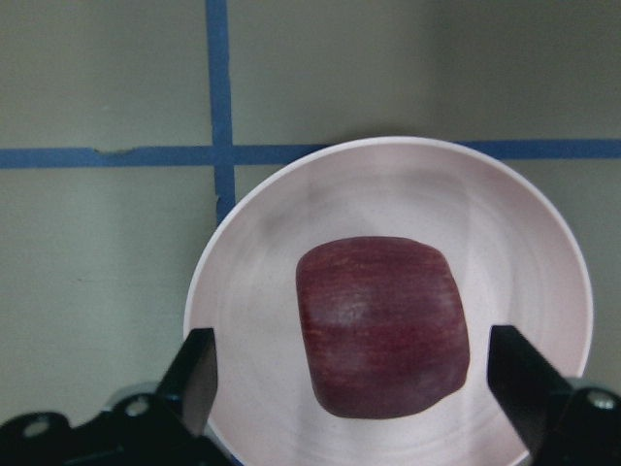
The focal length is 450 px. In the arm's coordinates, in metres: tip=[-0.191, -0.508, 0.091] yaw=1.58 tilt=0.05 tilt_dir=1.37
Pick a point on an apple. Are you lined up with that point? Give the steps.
Apple: pixel (380, 340)
Where the gripper would land: (350, 337)
Error right in the picture ≈ 0.011 m
Error up in the picture ≈ -0.001 m
Picture right, in the arm's axes = (cos(yaw), sin(yaw)) = (cos(1.58), sin(1.58)) = (-0.009, 1.000)
Picture up, in the arm's axes = (-sin(yaw), cos(yaw)) = (-1.000, -0.009)
Move = error right · picture right + error up · picture up = 0.011 · (-0.009, 1.000) + (-0.001) · (-1.000, -0.009) = (0.001, 0.011) m
Goal = tip + move = (-0.191, -0.508) + (0.001, 0.011) = (-0.190, -0.497) m
Length of the move = √(0.001² + 0.011²) = 0.011 m
Lined up (within 0.02 m)? 0.011 < 0.02, so yes
